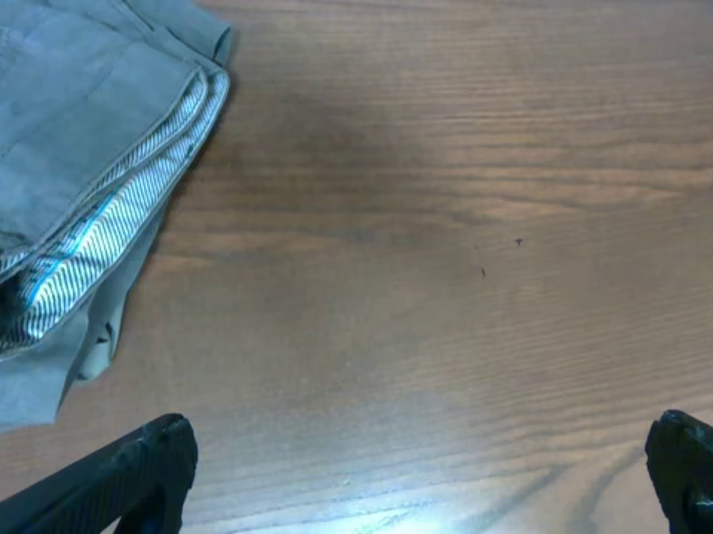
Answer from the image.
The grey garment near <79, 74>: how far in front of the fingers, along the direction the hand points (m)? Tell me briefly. 0.209 m along the approach axis.
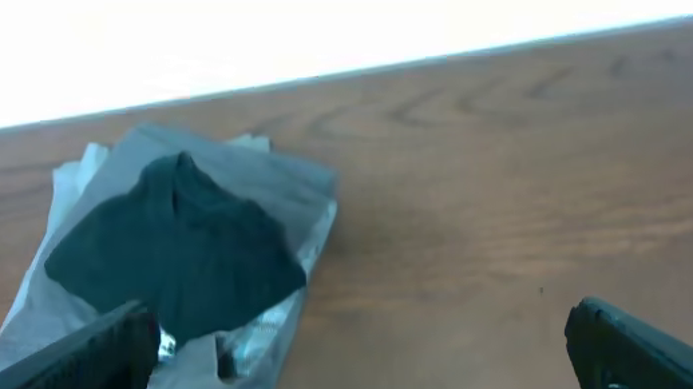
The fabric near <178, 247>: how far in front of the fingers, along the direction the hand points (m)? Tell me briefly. 0.234 m along the approach axis.
